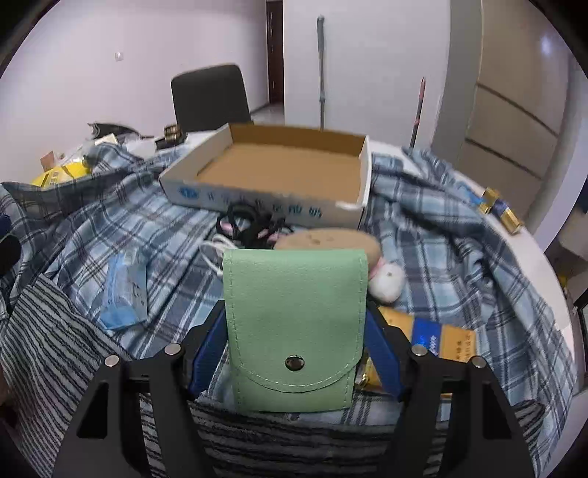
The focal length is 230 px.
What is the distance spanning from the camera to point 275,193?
207mm

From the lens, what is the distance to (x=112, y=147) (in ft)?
0.954

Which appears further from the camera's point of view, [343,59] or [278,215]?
[343,59]

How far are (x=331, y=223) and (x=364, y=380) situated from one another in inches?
5.67

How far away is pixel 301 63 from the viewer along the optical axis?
3.330 feet

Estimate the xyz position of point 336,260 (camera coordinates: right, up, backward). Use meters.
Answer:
(0.021, -0.007, -0.106)

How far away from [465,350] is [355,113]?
1.386 metres

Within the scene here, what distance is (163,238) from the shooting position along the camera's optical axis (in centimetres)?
22.2

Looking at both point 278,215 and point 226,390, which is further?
point 278,215

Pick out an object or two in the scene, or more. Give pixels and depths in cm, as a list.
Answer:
- blue plaid blanket (441, 235): 20.8 cm
- green snap pouch (296, 327): 10.4 cm
- yellow-and-blue packet (437, 340): 12.1 cm

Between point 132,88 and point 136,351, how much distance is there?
2107mm

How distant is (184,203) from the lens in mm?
257

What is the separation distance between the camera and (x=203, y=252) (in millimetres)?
207

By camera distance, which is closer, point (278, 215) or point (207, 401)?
point (207, 401)

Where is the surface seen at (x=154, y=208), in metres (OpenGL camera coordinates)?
(-0.188, 0.051, -0.264)

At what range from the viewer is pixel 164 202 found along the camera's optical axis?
0.894ft

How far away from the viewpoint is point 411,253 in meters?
0.204

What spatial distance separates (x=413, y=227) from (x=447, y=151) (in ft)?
3.203
